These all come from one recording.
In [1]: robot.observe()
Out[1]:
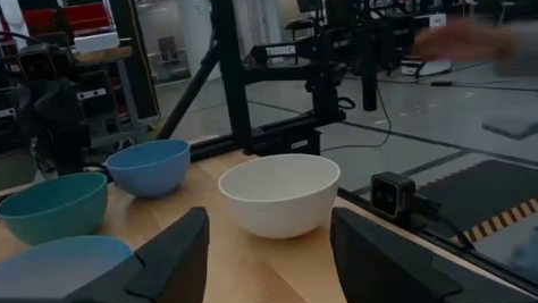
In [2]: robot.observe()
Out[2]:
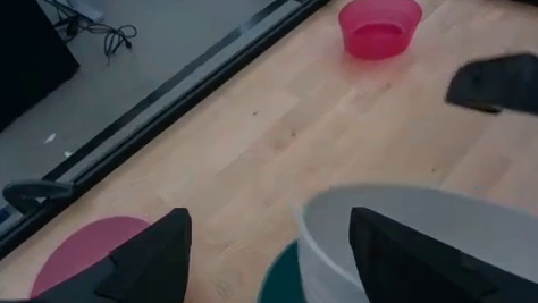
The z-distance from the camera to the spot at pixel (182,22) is 2.18 m.
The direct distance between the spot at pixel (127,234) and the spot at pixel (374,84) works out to 0.38 m.
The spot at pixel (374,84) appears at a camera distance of 0.54 m.
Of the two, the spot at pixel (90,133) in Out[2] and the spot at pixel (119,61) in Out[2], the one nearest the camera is the spot at pixel (90,133) in Out[2].
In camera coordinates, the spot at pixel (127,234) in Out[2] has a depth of 0.38 m.
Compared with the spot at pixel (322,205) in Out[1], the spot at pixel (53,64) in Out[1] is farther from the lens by 0.12 m.
